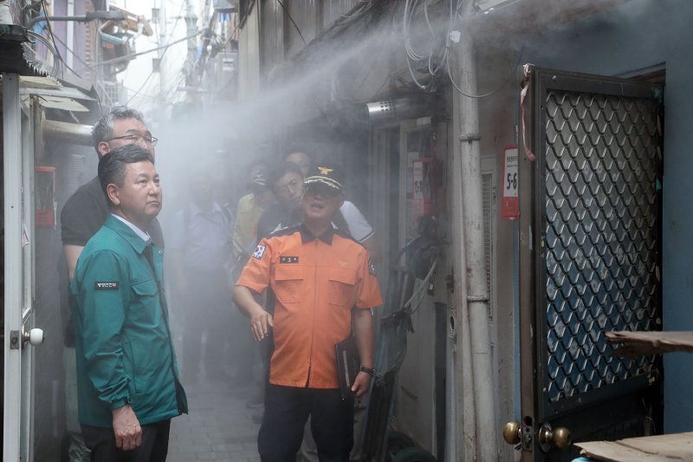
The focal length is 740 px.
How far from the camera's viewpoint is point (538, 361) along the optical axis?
3.03 meters

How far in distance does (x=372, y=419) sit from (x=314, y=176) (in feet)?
5.93

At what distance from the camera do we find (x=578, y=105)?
10.7ft

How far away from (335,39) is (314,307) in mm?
3880

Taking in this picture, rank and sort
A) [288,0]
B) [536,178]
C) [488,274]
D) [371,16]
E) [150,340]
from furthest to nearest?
[288,0], [371,16], [488,274], [150,340], [536,178]

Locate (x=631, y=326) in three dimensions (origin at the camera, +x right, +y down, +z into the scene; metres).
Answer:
(1.37, 0.46, 3.56)

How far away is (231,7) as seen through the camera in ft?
69.3

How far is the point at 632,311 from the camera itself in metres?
3.57

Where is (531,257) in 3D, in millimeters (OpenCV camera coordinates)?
(754, 109, 3008)

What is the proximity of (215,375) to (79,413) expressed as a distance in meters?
4.98

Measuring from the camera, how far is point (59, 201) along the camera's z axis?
8.38 metres

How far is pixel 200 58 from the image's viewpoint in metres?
34.9

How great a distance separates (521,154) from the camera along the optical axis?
9.91 ft

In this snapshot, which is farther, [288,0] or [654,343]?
[288,0]

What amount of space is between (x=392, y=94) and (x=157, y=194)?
268cm

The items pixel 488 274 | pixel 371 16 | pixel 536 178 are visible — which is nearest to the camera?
pixel 536 178

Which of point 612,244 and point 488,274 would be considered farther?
point 488,274

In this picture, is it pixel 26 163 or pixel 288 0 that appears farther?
pixel 288 0

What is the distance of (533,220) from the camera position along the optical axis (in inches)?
118

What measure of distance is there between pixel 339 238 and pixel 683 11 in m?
2.41

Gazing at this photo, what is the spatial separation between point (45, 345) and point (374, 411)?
287cm

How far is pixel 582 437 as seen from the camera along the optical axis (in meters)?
3.27

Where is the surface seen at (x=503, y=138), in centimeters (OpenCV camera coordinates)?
(107, -63, 503)
